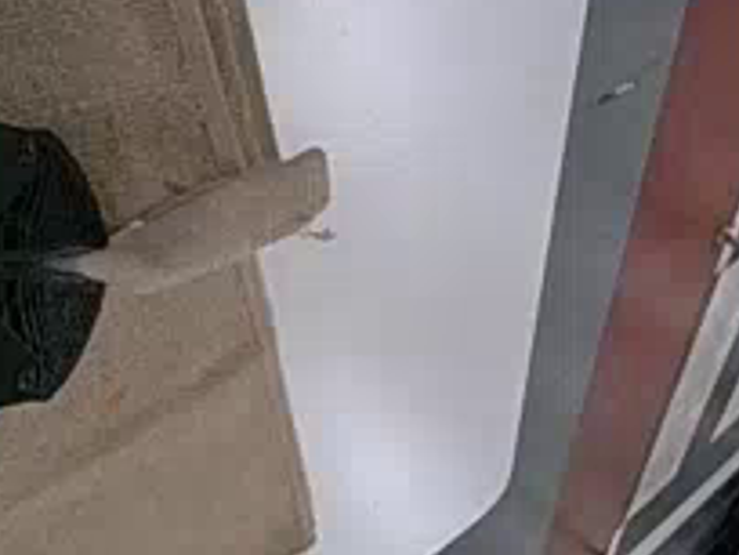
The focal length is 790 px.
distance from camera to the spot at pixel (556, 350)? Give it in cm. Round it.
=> That's 291 cm.
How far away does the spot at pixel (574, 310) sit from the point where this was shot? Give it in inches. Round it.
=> The camera is 111 in from the spot at pixel (574, 310).
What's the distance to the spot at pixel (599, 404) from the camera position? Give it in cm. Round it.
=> 357 cm from the camera.
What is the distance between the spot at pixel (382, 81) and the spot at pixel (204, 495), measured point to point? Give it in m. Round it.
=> Around 0.23 m, point to point.
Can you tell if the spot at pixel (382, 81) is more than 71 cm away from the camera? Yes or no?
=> No.
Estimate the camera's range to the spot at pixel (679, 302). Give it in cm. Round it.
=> 352 cm, roughly.
